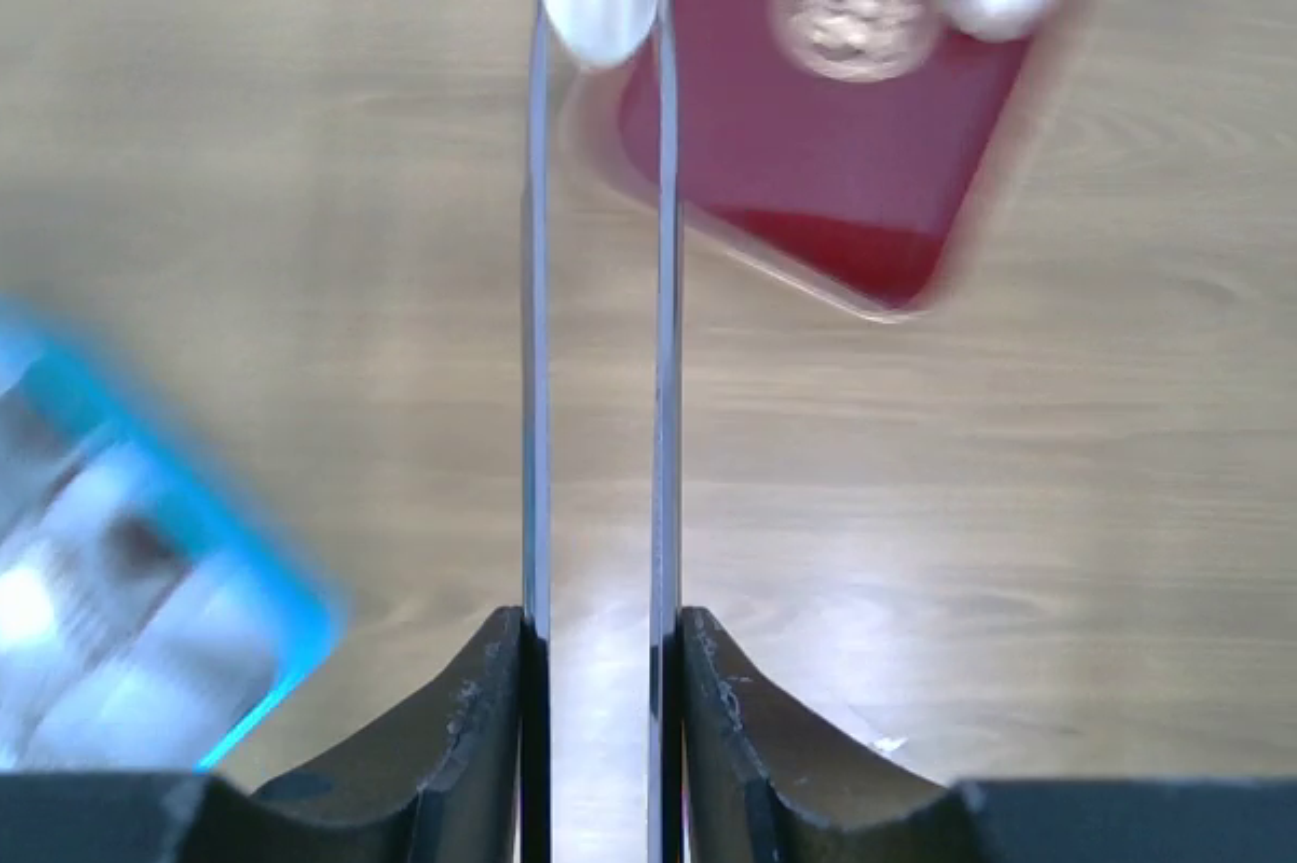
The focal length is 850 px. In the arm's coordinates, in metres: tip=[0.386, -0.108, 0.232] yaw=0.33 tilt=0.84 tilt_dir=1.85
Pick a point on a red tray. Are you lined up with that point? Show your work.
Red tray: pixel (829, 182)
Where the gripper would land if lowered vertically: (582, 543)
Offset right in the picture: about 0.109 m
Offset up in the picture: about 0.156 m
Picture right, in the arm's axes = (cos(yaw), sin(yaw)) = (cos(0.33), sin(0.33)) = (0.946, 0.324)
Picture up, in the arm's axes = (-sin(yaw), cos(yaw)) = (-0.324, 0.946)
Move = offset right * picture right + offset up * picture up = 0.109 * (0.946, 0.324) + 0.156 * (-0.324, 0.946) = (0.053, 0.183) m
Goal = tip + move = (0.386, -0.108) + (0.053, 0.183) = (0.439, 0.075) m
Distance to move = sqrt(0.053^2 + 0.183^2) = 0.191 m
Lined up (within 0.02 m)? 0.191 >= 0.02, so no
